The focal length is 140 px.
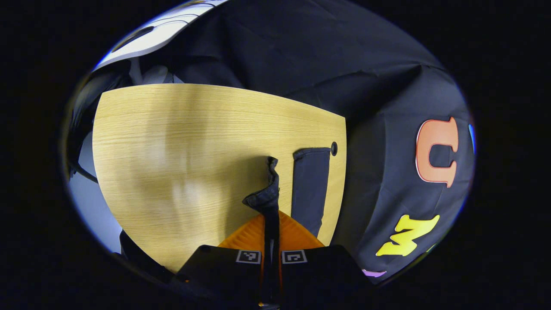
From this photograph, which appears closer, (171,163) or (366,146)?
(171,163)

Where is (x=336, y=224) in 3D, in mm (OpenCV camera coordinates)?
(345, 424, 639)

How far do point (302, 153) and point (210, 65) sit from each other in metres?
0.761

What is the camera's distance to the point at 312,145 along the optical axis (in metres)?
0.371

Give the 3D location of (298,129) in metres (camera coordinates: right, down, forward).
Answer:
(0.055, -0.077, 0.325)

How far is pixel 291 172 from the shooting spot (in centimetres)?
32.3

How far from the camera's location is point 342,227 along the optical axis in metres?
0.608

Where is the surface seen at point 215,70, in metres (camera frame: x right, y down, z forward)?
(-0.347, -0.569, 0.584)

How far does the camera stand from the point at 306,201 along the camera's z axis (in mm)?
368

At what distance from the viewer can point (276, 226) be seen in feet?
0.359

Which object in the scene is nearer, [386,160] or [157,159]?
[157,159]

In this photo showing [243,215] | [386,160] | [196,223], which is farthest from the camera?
[386,160]

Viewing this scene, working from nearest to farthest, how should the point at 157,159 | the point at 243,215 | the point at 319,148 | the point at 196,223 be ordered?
the point at 157,159 → the point at 196,223 → the point at 243,215 → the point at 319,148

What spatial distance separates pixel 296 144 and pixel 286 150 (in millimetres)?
36

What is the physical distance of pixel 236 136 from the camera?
22.5cm

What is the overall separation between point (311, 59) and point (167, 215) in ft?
2.457

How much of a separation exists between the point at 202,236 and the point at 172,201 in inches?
3.67

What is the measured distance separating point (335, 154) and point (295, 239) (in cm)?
45.7

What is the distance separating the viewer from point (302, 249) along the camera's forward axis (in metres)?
0.073

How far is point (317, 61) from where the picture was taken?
1.475 feet

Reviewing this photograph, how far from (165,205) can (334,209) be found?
638 millimetres

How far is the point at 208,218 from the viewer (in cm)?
19.8

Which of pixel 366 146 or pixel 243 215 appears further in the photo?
pixel 366 146
